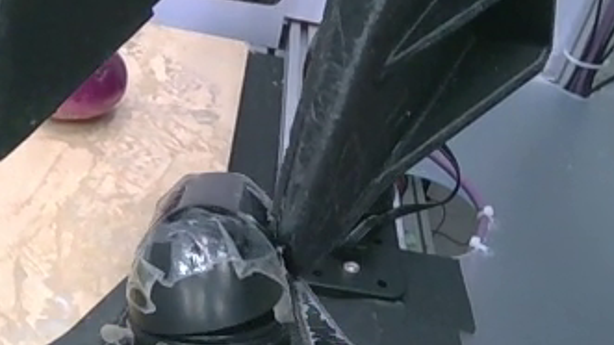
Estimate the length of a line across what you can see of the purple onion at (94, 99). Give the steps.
True size: about 5.7 cm
Endpoints: (75, 119), (127, 66)
Size in pixels = sqrt((127 - 75)^2 + (119 - 66)^2) = 74 px
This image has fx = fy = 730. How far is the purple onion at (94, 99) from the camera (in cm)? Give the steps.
Distance = focal length * true size / size in pixels = 730 * 5.7 / 74 = 56.2 cm
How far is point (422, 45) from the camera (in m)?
0.128
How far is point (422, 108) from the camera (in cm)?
14.6
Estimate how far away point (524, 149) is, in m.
0.620
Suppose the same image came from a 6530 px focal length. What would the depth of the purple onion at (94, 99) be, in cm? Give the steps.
Distance = focal length * true size / size in pixels = 6530 * 5.7 / 74 = 503.0 cm
